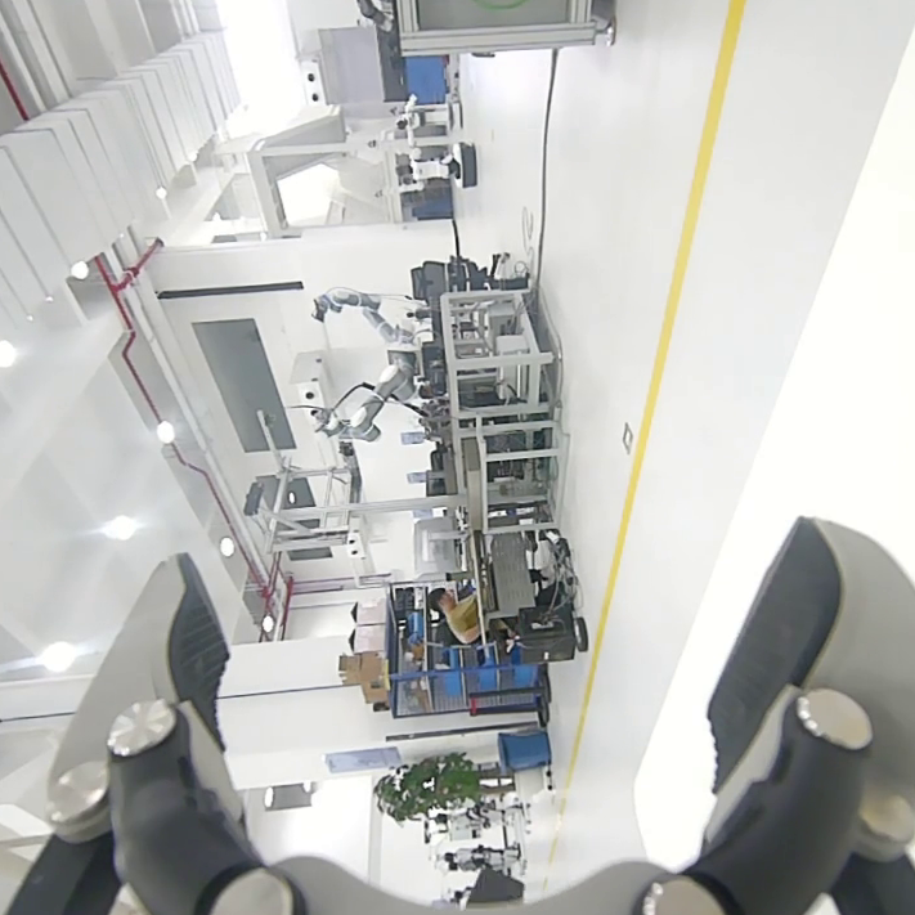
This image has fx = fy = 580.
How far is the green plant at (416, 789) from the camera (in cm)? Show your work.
Actual span ≈ 105.6 cm
Opposite edges: (377, 803), (477, 770)
Span in the image = √((477 − 377)² + (803 − 770)²) = 105 px
Distance = focal length × actual span / span in the image = 580 × 105.6 / 105 = 583.3 cm
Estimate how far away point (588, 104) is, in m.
2.877
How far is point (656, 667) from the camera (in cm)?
270.2
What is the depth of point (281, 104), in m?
5.903
